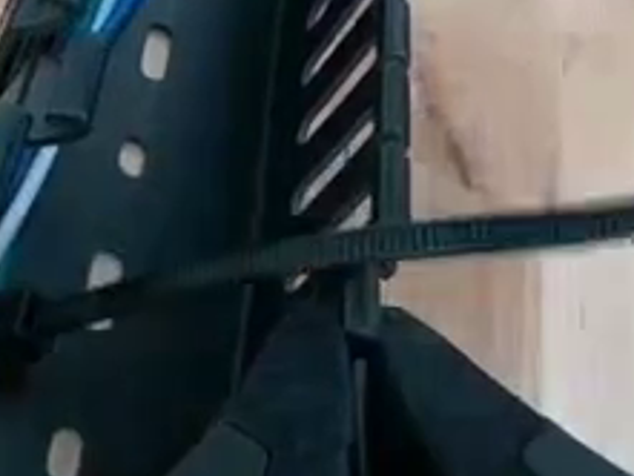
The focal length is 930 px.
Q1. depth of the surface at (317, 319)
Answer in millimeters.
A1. Its depth is about 100 mm.

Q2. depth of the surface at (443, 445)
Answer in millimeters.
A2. Its depth is about 73 mm.

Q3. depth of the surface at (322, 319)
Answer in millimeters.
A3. Its depth is about 100 mm.

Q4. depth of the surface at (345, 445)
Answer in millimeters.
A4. Its depth is about 74 mm.

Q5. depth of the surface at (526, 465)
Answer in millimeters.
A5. Its depth is about 69 mm.

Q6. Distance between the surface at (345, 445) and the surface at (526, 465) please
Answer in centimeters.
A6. Around 1.4 cm, point to point.

